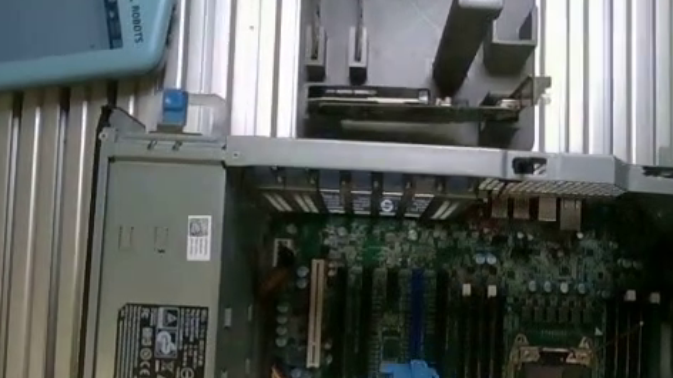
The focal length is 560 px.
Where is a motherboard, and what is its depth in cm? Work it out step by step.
Location: (525, 314)
Endpoints: (273, 373), (646, 373)
Apparent size = 646 - 273 = 373 px
Physical size ≈ 30.6 cm
Depth = focal length × physical size / apparent size = 560 × 30.6 / 373 = 45.9 cm
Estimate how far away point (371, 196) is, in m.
0.377
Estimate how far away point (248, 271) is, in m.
0.387
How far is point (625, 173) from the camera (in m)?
0.333
